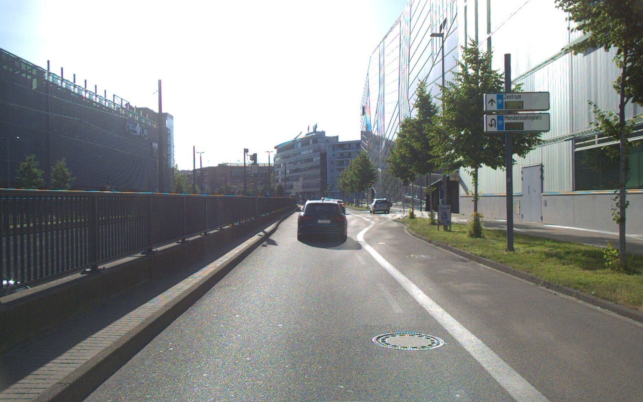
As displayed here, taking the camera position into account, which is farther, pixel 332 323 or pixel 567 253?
pixel 567 253

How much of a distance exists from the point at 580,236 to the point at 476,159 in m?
4.21

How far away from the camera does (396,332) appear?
21.2ft

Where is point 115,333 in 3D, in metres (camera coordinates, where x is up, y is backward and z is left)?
(-1.29, -5.69, 2.10)

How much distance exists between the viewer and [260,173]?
89.5 ft

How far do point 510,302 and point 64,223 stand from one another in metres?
6.29

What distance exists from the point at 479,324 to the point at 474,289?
8.94ft

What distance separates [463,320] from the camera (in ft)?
23.1

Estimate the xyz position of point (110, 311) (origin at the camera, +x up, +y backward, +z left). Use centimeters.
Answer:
(-127, -676, 255)

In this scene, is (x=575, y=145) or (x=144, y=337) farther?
(x=575, y=145)

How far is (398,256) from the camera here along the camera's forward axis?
49.5ft

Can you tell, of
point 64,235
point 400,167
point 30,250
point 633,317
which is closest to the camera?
point 30,250

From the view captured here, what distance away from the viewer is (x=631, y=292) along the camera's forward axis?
8.37m

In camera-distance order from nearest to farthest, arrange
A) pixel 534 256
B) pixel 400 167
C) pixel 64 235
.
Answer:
1. pixel 64 235
2. pixel 534 256
3. pixel 400 167

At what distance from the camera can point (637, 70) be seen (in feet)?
34.4

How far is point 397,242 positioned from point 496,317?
1237 cm

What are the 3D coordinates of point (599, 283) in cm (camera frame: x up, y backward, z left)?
(-132, -928, -466)

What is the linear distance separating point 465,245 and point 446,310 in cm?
983

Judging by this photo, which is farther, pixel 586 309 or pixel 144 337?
pixel 586 309

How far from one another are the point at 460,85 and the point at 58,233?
56.3ft

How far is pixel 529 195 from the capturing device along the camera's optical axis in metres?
28.6

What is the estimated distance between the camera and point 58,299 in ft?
19.1

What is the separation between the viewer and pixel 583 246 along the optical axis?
15.4 metres
